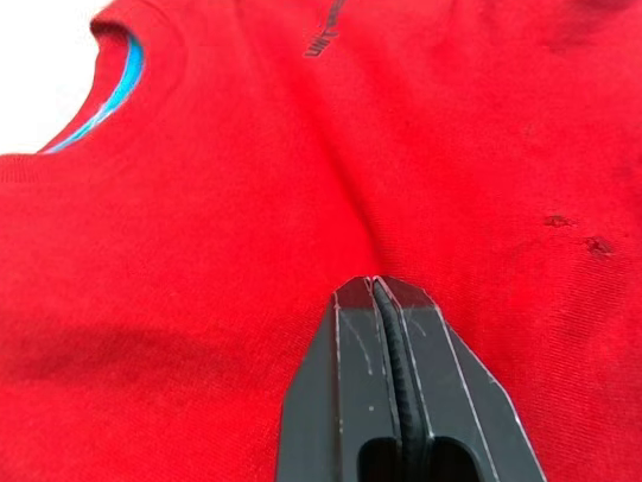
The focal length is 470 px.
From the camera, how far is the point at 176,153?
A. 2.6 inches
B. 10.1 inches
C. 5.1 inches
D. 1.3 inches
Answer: C
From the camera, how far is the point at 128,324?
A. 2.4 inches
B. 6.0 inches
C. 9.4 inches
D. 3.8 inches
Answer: D
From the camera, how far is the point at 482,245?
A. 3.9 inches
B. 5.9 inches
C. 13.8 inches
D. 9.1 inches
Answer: A
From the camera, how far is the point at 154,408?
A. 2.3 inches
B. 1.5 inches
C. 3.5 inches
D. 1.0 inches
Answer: C
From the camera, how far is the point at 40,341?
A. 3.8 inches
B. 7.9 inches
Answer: A
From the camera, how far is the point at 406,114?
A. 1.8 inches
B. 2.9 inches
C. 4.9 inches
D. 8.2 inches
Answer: C
